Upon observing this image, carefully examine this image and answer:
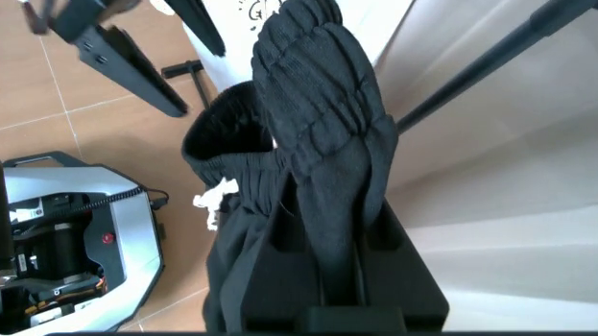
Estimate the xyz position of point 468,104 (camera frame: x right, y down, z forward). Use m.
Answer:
(0.322, -0.121, 0.581)

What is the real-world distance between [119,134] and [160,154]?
184mm

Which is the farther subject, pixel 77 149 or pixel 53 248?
pixel 77 149

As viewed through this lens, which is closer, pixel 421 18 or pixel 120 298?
pixel 421 18

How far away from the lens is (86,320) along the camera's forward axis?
32.03 inches

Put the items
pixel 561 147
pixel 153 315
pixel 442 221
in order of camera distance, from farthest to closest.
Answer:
pixel 153 315 > pixel 442 221 > pixel 561 147

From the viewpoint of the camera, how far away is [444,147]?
0.686 metres

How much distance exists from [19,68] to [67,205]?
2.439 feet

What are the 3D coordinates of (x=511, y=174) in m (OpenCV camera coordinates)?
(0.385, 0.011, 0.554)

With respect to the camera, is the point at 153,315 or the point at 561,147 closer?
the point at 561,147

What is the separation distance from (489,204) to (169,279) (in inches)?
42.38

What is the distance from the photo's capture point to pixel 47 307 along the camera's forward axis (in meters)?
0.870

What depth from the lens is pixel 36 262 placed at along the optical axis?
85.6 cm

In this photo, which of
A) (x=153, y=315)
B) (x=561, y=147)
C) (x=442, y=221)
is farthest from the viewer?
(x=153, y=315)

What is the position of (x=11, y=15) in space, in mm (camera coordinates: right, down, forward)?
(-1198, -635, 1276)

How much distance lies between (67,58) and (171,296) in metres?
1.080

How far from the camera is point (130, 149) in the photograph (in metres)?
1.256

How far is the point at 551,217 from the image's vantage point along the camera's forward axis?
0.515 meters

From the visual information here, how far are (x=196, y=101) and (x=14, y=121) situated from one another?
0.673 metres

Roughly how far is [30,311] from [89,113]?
2.446ft

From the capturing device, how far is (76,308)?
2.800ft

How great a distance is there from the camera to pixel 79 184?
926mm

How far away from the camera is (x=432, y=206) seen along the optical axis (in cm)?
81.8
